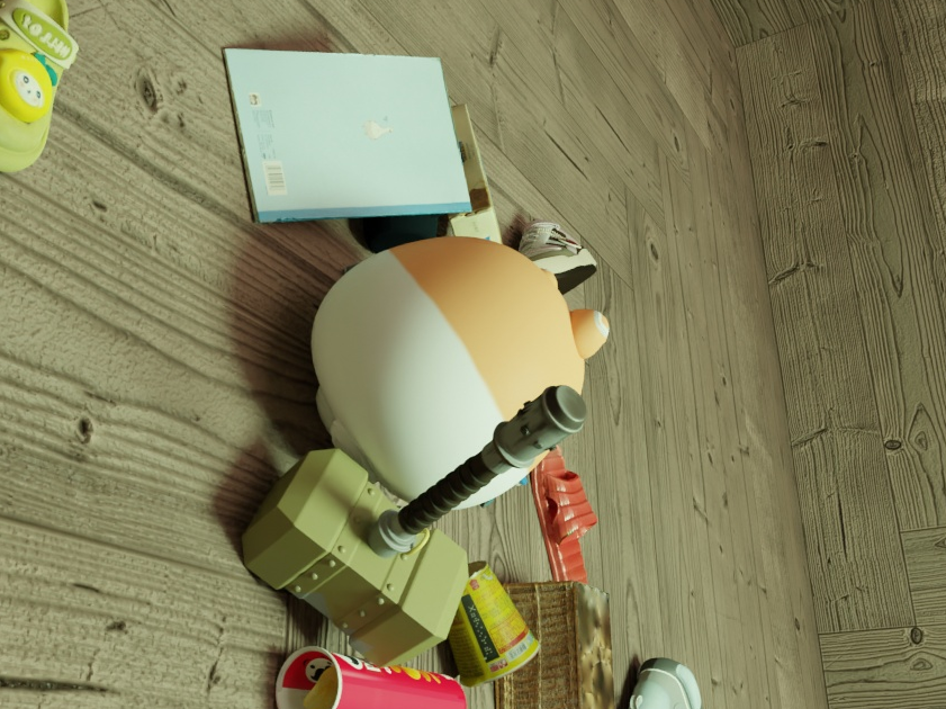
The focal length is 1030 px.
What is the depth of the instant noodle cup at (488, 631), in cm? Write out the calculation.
Edge pixels: (470, 564), (530, 661)
True size parallel to the image plane ≈ 12.7 cm
Apparent size = √((530 - 470)² + (661 - 564)²) = 114 px
Distance from the camera = focal length × true size / apparent size = 1030 × 12.7 / 114 = 114.7 cm
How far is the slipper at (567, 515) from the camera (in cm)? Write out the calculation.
Edge pixels: (552, 450), (585, 583)
True size parallel to the image plane ≈ 19.4 cm
Apparent size = √((585 - 552)² + (583 - 450)²) = 137 px
Distance from the camera = focal length × true size / apparent size = 1030 × 19.4 / 137 = 145.9 cm
